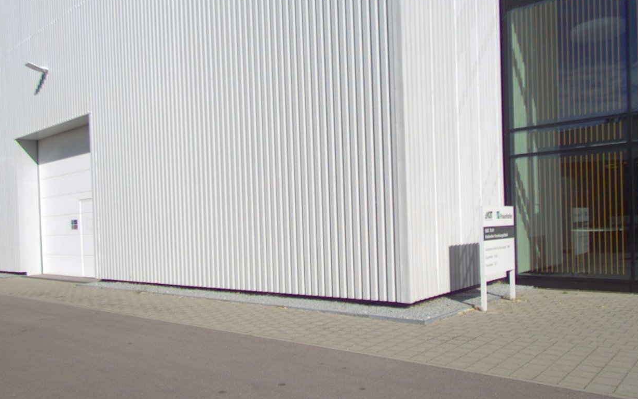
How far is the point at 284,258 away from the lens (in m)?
8.98

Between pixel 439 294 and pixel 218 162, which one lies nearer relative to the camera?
pixel 439 294

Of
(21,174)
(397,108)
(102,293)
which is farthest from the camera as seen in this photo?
(21,174)

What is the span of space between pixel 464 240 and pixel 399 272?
6.06 feet

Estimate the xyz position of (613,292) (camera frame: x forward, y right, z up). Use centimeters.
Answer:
(909, 513, -157)

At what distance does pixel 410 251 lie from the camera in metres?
7.39

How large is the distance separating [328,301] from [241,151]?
3.22 m

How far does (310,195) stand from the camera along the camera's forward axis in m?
8.62

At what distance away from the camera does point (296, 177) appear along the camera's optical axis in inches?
349

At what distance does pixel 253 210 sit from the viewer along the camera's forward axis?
9488 mm

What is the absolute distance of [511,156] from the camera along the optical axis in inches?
408

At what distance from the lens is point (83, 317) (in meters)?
8.43

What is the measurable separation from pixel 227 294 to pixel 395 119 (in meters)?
4.64

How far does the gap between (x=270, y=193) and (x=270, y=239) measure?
812 mm

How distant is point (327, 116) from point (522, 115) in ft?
17.0

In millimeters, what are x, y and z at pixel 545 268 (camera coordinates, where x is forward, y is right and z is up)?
(12047, 5227, -1546)

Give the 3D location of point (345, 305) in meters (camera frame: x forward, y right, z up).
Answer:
(8.10, 0.43, -1.62)

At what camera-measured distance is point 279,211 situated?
9.05 metres

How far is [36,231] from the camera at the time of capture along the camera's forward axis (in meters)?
16.9

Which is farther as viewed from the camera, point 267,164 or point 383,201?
point 267,164

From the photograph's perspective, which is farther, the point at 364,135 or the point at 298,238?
the point at 298,238

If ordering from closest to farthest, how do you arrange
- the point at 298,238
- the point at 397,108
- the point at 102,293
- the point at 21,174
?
the point at 397,108 → the point at 298,238 → the point at 102,293 → the point at 21,174

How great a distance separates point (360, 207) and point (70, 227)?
35.9 feet
